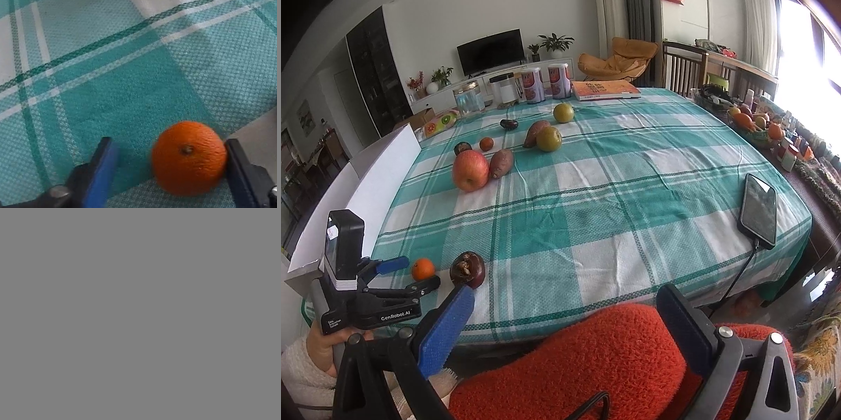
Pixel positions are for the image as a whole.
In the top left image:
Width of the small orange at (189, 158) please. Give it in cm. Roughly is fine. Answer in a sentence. To grasp the small orange at (189, 158), the gripper must open about 3 cm.
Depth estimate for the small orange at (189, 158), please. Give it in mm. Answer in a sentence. The small orange at (189, 158) sits 100 mm from the camera.
